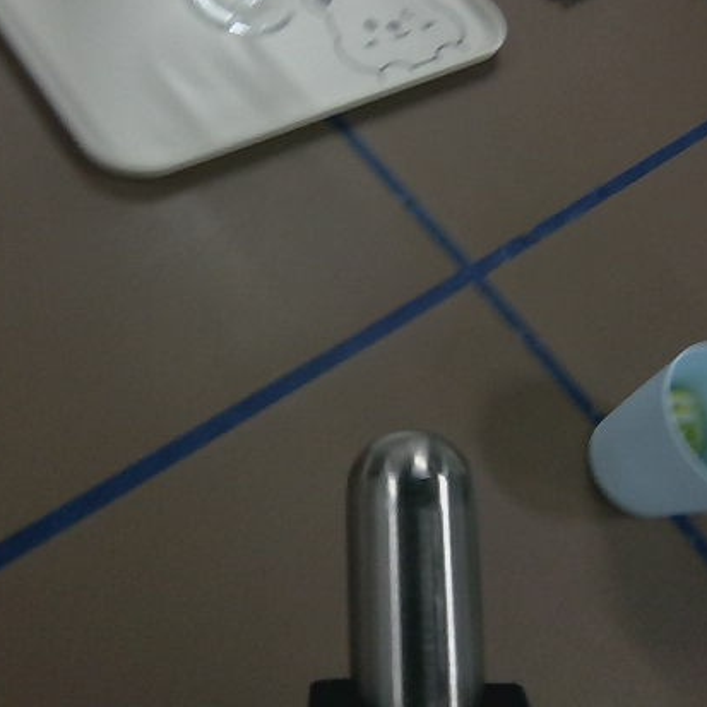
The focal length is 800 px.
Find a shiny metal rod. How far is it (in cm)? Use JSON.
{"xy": [416, 625], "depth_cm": 11.4}
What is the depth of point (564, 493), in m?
0.397
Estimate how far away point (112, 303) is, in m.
0.366
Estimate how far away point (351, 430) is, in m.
0.374
